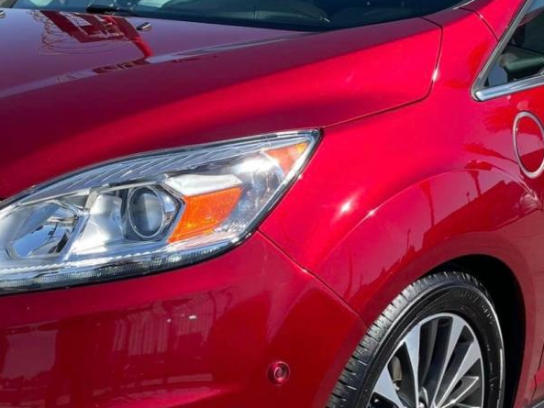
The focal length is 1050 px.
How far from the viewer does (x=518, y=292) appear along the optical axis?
8.24 ft

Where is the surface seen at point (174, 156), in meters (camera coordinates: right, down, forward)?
(-0.18, -0.09, 1.93)

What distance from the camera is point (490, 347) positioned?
2.49 metres

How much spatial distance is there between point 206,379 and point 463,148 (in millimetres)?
815

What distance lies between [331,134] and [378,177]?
13 centimetres

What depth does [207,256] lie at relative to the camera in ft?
6.07

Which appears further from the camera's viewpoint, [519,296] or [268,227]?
[519,296]

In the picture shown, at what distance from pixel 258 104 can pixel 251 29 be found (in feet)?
1.81

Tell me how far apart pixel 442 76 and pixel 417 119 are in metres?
0.16

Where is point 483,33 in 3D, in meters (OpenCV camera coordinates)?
(0.49, -0.40, 2.47)

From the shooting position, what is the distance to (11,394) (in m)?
1.76

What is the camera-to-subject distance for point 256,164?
1.95 metres

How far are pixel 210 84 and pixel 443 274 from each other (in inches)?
25.5

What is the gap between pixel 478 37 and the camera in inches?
96.7

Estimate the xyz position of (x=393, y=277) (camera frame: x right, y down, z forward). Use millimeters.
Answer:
(237, 145, 2062)

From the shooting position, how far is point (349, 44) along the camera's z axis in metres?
2.32

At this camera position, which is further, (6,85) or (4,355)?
(6,85)

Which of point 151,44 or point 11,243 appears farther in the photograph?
point 151,44

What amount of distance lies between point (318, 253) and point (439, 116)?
0.51 meters

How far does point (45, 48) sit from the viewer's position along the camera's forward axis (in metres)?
2.46

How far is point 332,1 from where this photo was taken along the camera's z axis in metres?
2.81
